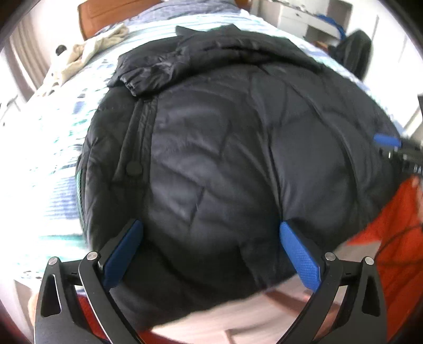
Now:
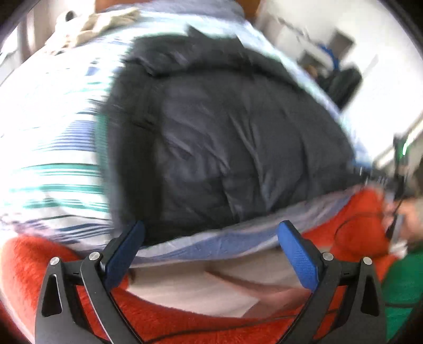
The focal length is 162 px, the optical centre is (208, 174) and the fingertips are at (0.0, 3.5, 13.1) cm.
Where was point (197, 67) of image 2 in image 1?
[189, 73]
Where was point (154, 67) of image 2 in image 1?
[136, 86]
